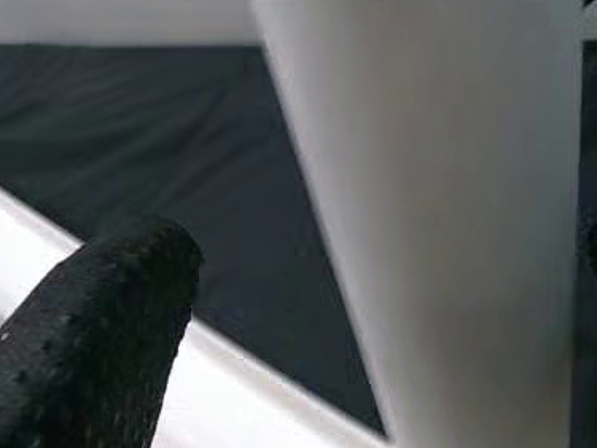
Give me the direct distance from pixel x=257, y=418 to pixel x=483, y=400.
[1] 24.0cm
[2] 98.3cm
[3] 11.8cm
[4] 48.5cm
1
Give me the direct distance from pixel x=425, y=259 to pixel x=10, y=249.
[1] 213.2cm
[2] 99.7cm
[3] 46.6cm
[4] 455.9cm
3
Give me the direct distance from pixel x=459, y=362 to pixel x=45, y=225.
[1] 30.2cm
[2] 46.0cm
2
